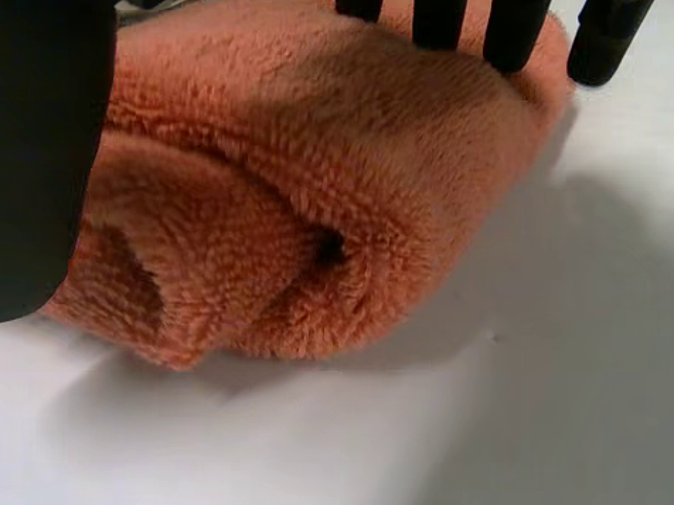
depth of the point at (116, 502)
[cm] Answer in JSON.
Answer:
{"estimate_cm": 16.9}
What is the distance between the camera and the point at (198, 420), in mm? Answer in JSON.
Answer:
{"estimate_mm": 183}
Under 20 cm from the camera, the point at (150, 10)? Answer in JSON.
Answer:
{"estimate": false}
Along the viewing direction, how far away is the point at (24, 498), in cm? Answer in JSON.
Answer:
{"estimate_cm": 17.6}
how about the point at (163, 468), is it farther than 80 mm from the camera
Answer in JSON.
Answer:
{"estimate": true}
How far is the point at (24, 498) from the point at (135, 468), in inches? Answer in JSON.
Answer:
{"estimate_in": 1.4}
